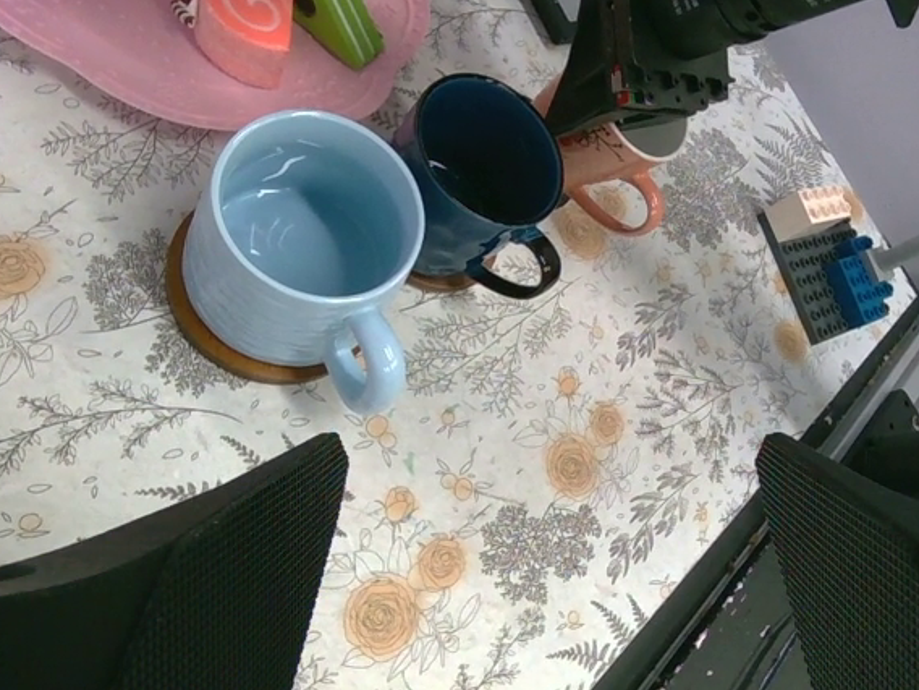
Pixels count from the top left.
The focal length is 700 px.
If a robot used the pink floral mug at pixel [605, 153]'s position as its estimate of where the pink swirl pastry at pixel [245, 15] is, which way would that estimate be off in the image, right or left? right
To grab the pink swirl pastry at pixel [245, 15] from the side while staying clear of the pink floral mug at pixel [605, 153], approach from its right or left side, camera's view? left
